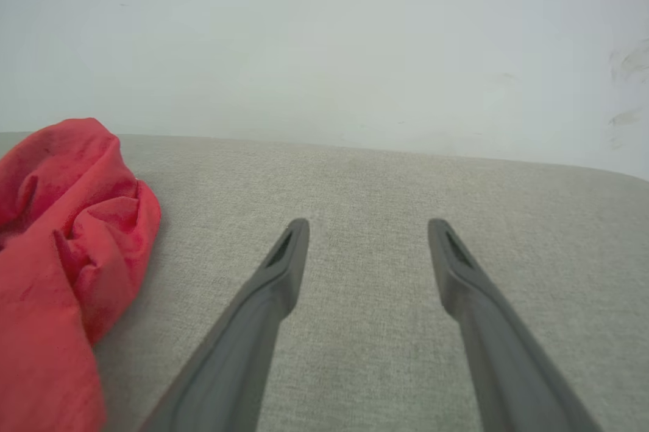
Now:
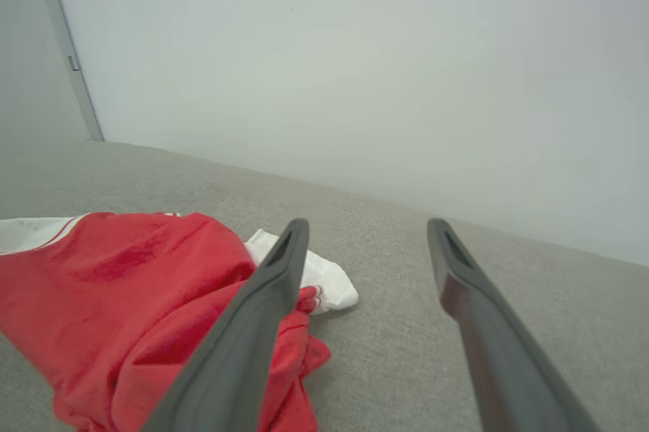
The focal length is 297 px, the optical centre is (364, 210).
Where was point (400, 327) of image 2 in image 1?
hidden
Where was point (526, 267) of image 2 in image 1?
[443, 177]
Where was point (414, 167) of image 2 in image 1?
[334, 103]
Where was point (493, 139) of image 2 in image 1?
[410, 58]
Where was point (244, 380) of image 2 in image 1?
on the gripper
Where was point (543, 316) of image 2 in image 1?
[457, 219]
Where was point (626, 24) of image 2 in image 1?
out of view
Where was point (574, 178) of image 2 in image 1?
[497, 90]
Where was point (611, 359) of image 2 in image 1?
[528, 249]
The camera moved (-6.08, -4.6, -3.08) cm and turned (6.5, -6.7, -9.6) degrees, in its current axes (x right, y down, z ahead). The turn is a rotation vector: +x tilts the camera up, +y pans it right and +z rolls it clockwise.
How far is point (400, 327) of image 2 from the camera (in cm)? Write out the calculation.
Match in image 1: hidden, so can't triangulate
Depth ≈ 23.1 cm
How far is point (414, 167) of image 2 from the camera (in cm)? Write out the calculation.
Match in image 1: (334, 103)
Lens distortion: small
Corrected for the turn = (334, 103) rotated by (-6.5, 6.7, 9.6) degrees = (384, 139)
Disparity in x = 384 − 414 = -30 px
Pixels from centre = 384 − 364 = 20 px
Depth = (focal length × move right − pixels from centre × move ahead) / disparity = (297 × (-6.08) − 20 × (-3.08)) / (-30) = (-1805.76 − (-61.6)) / (-30) = -1744.16 / (-30) = 58.1 cm
